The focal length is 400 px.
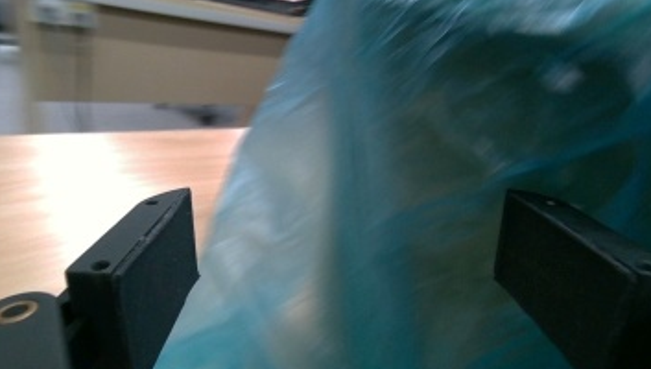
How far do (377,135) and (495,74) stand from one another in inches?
1.37

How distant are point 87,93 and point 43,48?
190mm

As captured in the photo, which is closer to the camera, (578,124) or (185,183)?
(578,124)

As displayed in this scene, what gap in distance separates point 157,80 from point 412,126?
5.399 feet

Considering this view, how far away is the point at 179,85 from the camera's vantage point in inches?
63.65

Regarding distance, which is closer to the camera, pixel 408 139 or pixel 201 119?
pixel 408 139

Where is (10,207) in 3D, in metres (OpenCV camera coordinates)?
(-0.235, 0.017, 0.286)

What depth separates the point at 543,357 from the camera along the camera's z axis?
0.334ft

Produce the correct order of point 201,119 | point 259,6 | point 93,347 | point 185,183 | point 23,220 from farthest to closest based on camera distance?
point 201,119 > point 259,6 > point 185,183 > point 23,220 > point 93,347

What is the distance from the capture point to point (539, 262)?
8.3cm

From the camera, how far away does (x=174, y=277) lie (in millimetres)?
87

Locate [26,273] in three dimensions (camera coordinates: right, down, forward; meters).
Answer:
(-0.183, 0.055, 0.235)

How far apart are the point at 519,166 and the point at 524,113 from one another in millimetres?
22

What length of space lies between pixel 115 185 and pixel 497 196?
339 mm

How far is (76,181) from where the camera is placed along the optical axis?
339 millimetres

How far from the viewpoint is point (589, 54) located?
0.280 ft

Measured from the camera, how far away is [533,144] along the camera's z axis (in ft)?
0.306

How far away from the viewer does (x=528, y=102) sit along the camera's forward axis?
0.105 metres

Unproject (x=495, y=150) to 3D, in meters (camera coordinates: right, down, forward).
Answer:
(0.040, -0.008, 0.097)

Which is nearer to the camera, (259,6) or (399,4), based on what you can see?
(399,4)

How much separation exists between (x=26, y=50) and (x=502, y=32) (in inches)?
63.53

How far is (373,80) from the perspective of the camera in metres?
0.116

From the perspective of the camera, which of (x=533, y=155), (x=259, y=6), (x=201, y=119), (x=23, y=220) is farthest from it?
(x=201, y=119)
